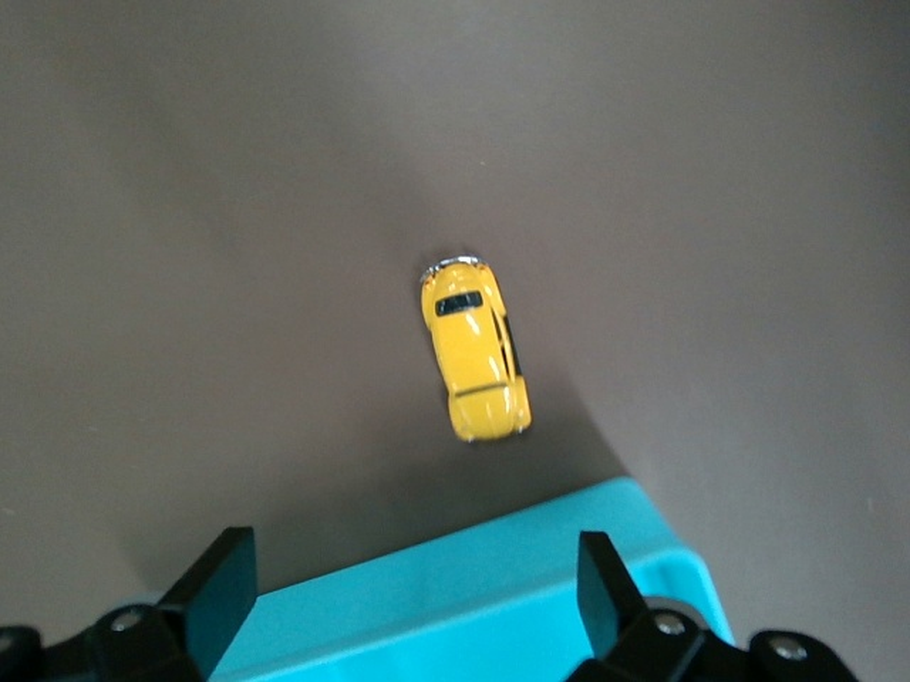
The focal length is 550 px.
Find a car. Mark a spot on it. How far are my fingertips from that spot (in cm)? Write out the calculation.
Where the fingertips would meet: at (422, 543), depth ≈ 16.4 cm
Car: at (475, 353), depth ≈ 31.2 cm
Ahead = object depth - fingertip depth = 31.2 - 16.4 = 14.8 cm
Right of the fingertips ≈ 2.0 cm
Down from the fingertips ≈ -5.4 cm
Distance = √(ahead² + right² + down²) = √(14.8² + 2.0² + (-5.4)²) = 15.9 cm
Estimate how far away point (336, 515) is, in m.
0.363
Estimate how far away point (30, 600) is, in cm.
39.1
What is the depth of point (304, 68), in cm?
31.2
